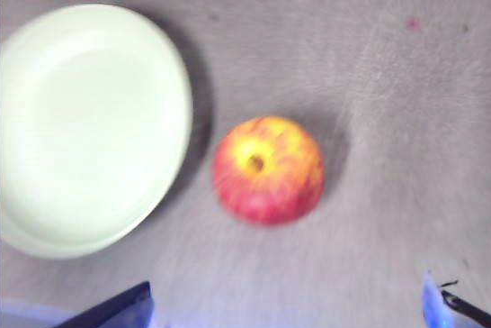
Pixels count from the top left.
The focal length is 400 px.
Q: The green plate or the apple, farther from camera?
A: The farther one is the green plate.
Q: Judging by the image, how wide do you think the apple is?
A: Something like 7.2 centimetres.
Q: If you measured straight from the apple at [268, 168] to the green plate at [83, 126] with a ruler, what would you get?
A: Straight line: 20.0 centimetres.
